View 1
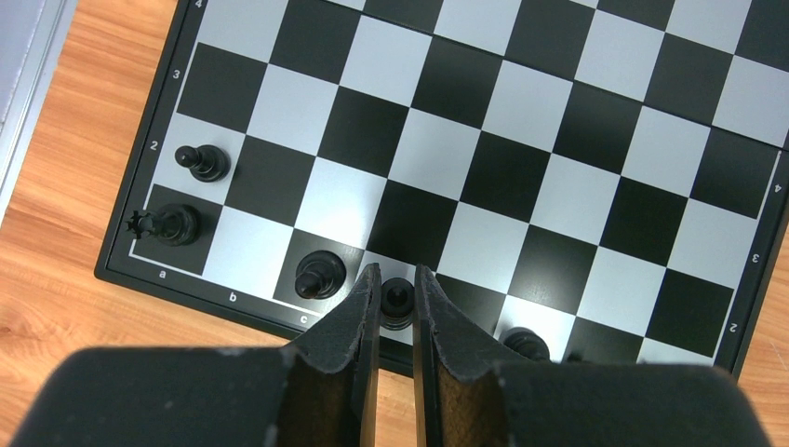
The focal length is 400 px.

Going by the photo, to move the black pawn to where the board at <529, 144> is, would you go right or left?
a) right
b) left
a
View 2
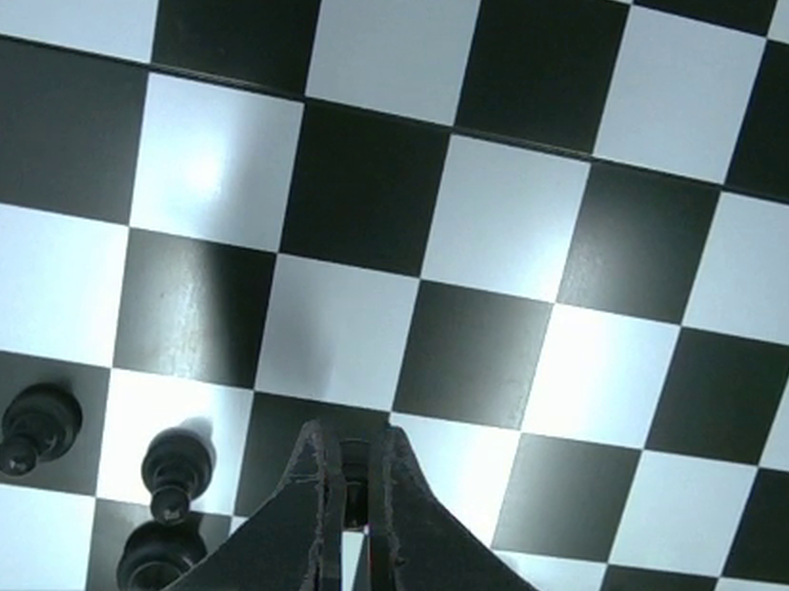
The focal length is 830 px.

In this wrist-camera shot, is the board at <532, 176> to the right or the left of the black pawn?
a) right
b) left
a
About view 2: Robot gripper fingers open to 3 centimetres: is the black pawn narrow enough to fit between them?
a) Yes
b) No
a
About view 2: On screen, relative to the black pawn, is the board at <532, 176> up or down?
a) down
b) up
b
